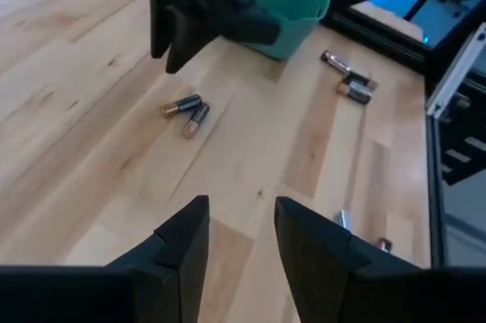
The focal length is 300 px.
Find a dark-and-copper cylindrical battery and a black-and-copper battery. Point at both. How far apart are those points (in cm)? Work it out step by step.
Dark-and-copper cylindrical battery: at (199, 115), depth ≈ 33.1 cm
Black-and-copper battery: at (352, 90), depth ≈ 43.5 cm
Difference in the image plane ≈ 22.6 cm
Depth difference = 43.5 - 33.1 = 10.4 cm
Distance = √(difference in the image plane² + depth difference²) = √(22.6² + 10.4²) = 24.9 cm
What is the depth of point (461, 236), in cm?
156.7
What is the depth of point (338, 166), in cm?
35.6
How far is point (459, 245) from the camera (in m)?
1.534
